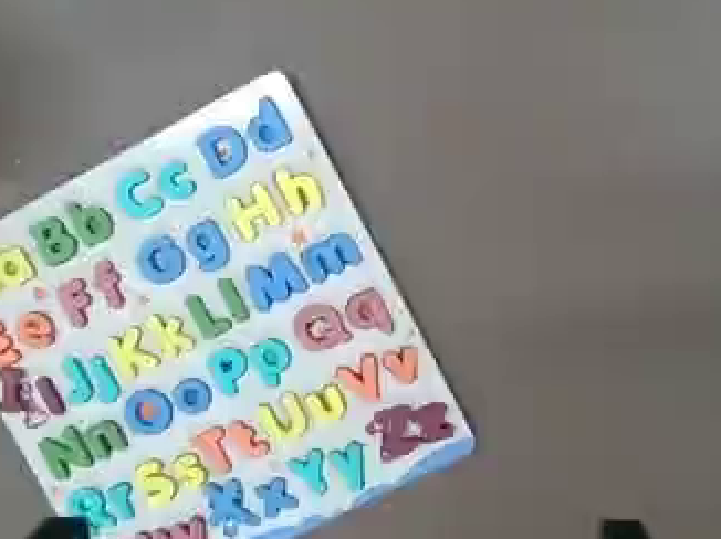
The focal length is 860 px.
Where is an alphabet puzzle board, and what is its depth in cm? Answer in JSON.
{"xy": [200, 339], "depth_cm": 60.8}
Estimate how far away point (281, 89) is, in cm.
59.0
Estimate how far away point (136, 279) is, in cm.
60.6
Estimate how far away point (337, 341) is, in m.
0.60
